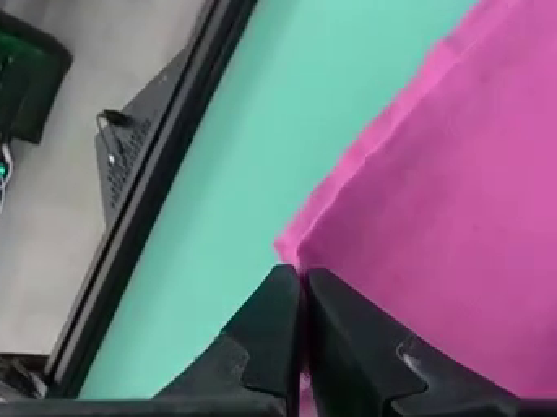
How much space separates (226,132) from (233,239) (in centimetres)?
6.4

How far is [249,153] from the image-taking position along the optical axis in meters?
0.282

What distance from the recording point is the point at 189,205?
0.998 ft

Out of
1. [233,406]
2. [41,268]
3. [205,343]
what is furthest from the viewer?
[41,268]

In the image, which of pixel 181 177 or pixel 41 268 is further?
pixel 41 268

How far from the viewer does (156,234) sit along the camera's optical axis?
31.7cm

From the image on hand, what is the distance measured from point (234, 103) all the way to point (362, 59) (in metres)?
0.084

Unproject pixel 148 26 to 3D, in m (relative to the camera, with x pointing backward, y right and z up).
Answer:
(-1.584, -0.399, 0.558)

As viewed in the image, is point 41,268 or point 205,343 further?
point 41,268

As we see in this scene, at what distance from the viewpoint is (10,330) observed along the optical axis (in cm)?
167.0

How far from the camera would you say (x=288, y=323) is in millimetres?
79

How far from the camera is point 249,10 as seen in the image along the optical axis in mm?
310

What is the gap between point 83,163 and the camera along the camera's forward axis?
1624 mm

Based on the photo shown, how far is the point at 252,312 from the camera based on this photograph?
0.273 ft

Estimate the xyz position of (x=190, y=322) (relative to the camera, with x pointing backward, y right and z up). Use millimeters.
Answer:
(-278, -47, -60)

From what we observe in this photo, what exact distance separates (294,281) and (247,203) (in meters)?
0.177

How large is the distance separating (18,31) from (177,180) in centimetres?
174.6

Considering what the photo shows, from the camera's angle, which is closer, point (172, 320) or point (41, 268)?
point (172, 320)

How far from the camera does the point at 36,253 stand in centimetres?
168.5

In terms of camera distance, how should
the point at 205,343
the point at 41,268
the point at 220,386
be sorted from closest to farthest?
the point at 220,386 < the point at 205,343 < the point at 41,268

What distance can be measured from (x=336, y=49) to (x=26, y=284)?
5.523 feet

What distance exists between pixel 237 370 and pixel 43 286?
1715mm

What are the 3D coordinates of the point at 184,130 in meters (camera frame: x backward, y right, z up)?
(-0.316, -0.057, 0.047)
